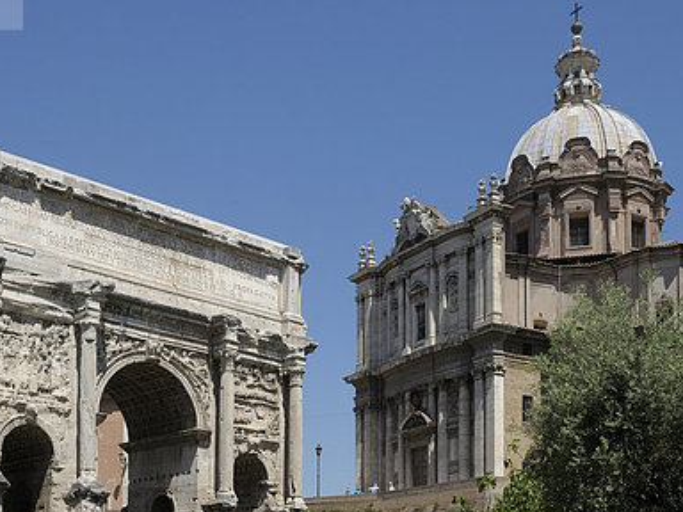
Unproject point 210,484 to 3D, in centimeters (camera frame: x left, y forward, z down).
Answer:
(434, 4242, 759)

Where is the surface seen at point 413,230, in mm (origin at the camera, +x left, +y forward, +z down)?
(-3414, 61224, -1222)

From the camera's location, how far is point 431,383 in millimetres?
57536

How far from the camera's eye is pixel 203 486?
42.2m

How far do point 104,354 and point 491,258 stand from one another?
20.8 meters

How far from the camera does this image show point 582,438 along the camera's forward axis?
21.9m

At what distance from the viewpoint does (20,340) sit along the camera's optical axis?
37540 millimetres

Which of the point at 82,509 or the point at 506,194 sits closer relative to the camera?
the point at 82,509

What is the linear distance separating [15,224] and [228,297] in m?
9.20

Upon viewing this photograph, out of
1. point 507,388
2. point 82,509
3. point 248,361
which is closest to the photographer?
point 82,509

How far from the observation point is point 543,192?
206ft

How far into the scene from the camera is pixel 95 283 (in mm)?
38745

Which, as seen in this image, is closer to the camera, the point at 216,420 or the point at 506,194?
the point at 216,420

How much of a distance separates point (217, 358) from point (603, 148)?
27.5 metres

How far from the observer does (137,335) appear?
41.2m

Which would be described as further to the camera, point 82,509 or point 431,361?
point 431,361

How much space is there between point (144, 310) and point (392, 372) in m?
21.3

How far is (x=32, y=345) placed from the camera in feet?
124

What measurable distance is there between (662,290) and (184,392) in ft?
77.7

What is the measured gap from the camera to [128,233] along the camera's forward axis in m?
41.8

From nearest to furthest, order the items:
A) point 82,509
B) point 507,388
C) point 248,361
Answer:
point 82,509 → point 248,361 → point 507,388

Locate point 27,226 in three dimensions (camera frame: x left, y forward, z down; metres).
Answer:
(9.49, 38.53, -0.89)

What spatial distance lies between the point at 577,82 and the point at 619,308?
149 feet
